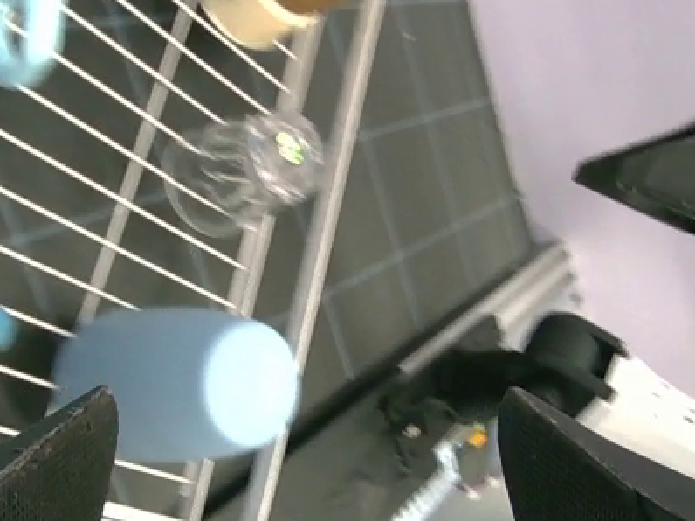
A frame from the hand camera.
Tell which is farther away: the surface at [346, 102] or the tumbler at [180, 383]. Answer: The surface at [346, 102] is further away.
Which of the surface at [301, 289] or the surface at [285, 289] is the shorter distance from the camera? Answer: The surface at [301, 289] is closer to the camera.
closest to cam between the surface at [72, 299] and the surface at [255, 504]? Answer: It looks like the surface at [255, 504] is nearer.
